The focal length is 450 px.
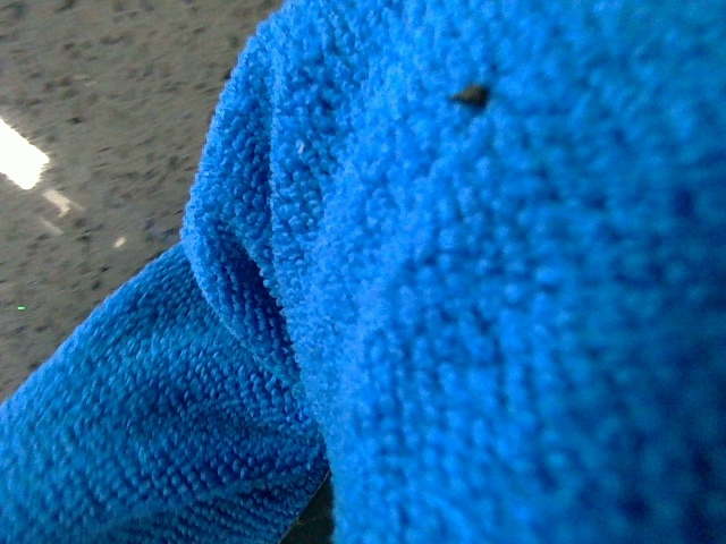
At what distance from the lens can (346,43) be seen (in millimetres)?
60

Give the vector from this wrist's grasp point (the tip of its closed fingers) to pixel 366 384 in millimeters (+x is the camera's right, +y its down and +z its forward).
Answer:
(-7, -8, -41)

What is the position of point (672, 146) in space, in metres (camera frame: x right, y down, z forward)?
(0.031, -0.013, 0.045)

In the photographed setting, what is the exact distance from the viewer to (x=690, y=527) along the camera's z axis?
43 mm

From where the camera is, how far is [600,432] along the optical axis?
0.044 meters

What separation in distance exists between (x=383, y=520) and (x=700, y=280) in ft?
0.148

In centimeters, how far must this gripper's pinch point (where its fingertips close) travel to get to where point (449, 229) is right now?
5.5

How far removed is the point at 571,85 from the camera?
1.93 inches

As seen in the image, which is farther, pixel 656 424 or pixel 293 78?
pixel 293 78

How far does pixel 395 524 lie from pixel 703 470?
3.2 cm

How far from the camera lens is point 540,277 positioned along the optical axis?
48mm

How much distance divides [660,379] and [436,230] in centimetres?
2.8

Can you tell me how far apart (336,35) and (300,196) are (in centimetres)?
2.2

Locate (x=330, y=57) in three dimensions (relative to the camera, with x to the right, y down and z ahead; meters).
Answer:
(-0.004, -0.030, 0.062)

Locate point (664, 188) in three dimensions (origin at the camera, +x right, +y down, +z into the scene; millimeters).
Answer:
(30, -9, 45)

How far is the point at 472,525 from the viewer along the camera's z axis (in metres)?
0.049

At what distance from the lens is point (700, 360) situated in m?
0.043

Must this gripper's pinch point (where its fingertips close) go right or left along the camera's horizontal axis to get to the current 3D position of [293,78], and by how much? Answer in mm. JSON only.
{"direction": "left", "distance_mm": 18}

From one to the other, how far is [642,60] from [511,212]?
20mm

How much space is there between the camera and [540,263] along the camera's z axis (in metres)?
0.049

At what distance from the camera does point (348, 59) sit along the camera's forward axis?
61 mm
